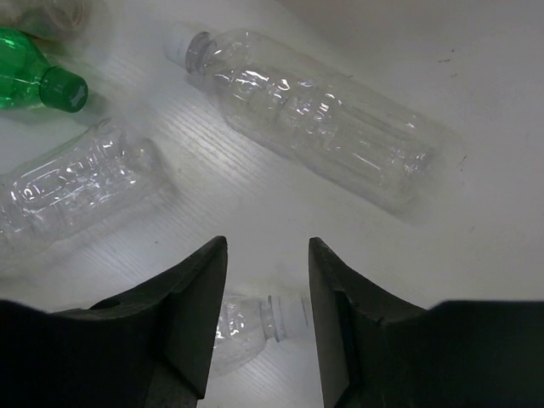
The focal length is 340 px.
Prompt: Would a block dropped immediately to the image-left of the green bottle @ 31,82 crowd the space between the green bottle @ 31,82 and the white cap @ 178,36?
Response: no

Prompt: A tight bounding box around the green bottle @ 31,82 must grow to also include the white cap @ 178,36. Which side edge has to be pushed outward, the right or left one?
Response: right

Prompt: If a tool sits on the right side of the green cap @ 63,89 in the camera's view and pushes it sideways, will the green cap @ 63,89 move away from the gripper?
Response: yes

